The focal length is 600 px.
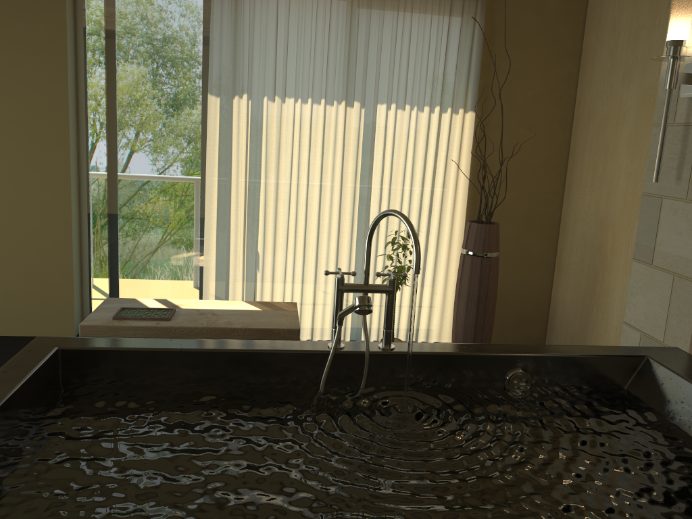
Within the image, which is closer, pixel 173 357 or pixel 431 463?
pixel 431 463

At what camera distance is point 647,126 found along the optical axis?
327cm

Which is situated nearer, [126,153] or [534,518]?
[534,518]

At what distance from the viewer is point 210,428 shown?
5.16 feet

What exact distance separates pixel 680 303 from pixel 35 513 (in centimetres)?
240

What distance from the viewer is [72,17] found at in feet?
12.2

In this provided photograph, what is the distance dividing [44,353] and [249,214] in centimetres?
229

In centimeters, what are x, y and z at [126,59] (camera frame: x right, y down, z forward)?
(-141, -123, 385)

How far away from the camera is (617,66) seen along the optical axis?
141 inches

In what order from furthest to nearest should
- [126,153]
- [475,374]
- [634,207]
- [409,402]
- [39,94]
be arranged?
[126,153] > [39,94] > [634,207] > [475,374] > [409,402]

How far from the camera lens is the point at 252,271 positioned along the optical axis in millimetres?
3996

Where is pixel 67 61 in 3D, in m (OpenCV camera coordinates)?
(-1.70, -1.15, 3.66)

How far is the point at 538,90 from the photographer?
158 inches

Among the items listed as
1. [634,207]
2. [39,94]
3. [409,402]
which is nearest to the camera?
[409,402]

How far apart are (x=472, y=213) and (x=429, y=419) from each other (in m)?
2.63

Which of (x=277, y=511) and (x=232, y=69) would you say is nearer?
(x=277, y=511)

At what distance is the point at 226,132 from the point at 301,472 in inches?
110

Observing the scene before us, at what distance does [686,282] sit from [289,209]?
2345 mm

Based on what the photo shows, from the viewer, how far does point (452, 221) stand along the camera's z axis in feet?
13.4

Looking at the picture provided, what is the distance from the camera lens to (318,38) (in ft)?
12.3

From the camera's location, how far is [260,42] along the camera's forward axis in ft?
12.2

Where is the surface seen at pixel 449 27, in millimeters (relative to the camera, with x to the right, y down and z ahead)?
(664, -1428, 3837)

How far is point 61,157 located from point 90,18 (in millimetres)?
896
